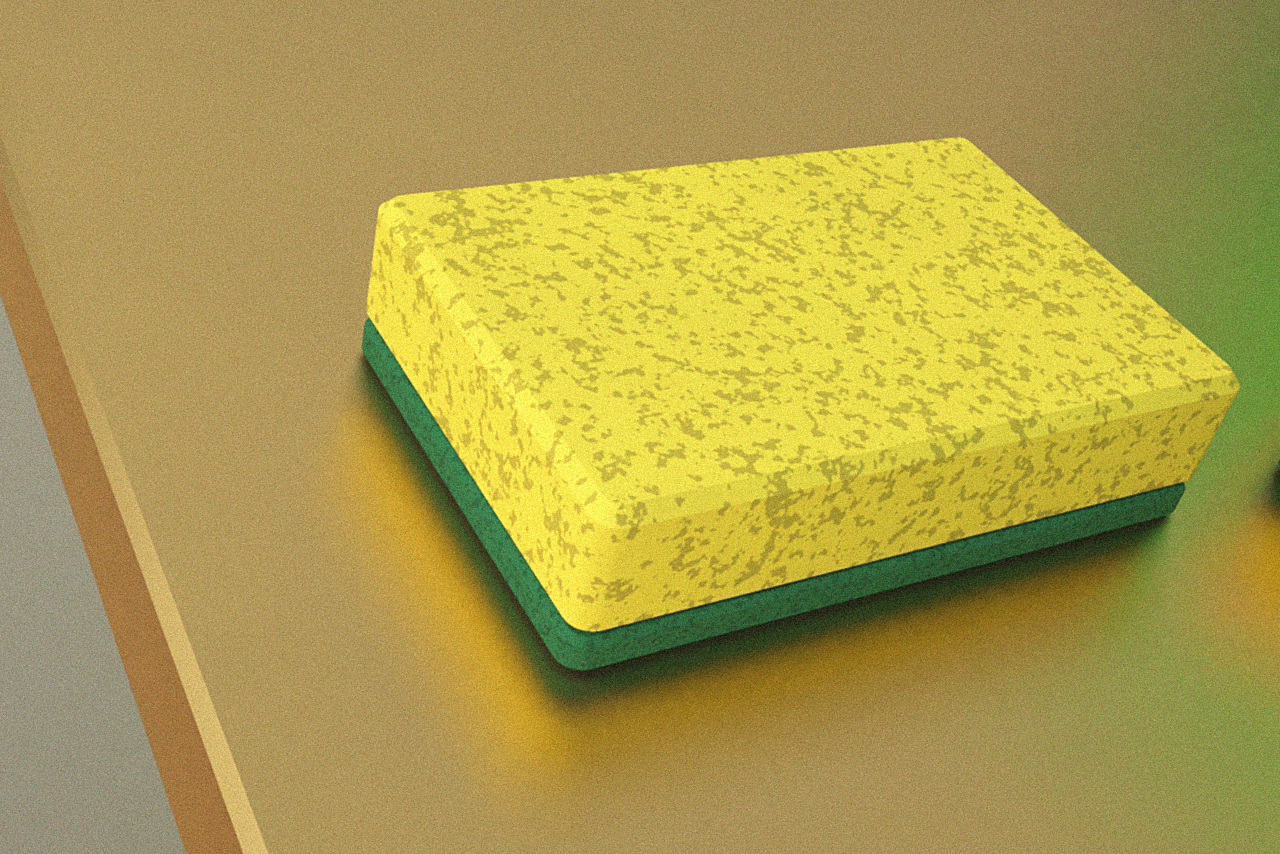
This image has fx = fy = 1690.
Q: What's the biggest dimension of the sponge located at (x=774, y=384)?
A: Approx. 0.111 metres
